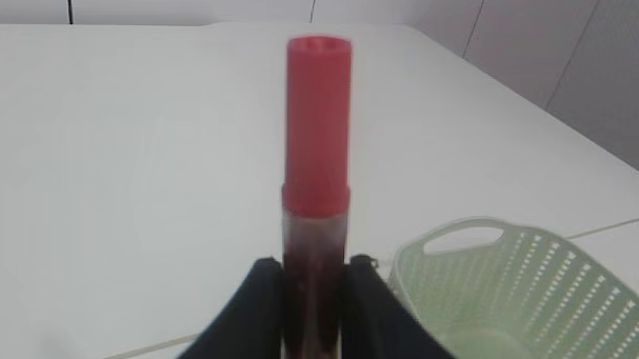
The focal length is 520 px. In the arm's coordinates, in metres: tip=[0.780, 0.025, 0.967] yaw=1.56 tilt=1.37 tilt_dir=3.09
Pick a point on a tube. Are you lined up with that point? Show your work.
Tube: pixel (318, 133)
Going straight down, the gripper lands at: (312, 294)
Offset right in the picture ≈ -0.008 m
Offset up in the picture ≈ -0.001 m
Picture right, in the arm's axes = (cos(yaw), sin(yaw)) = (cos(1.56), sin(1.56)) = (0.011, 1.000)
Picture up, in the arm's axes = (-sin(yaw), cos(yaw)) = (-1.000, 0.011)
Move = offset right × picture right + offset up × picture up = -0.008 × (0.011, 1.000) + (-0.001) × (-1.000, 0.011) = (0.001, -0.008) m
Goal = tip + move = (0.780, 0.025) + (0.001, -0.008) = (0.781, 0.017) m
Length of the move = √(0.001² + (-0.008)²) = 0.008 m
Lined up (within 0.02 m)? 0.008 < 0.02, so yes
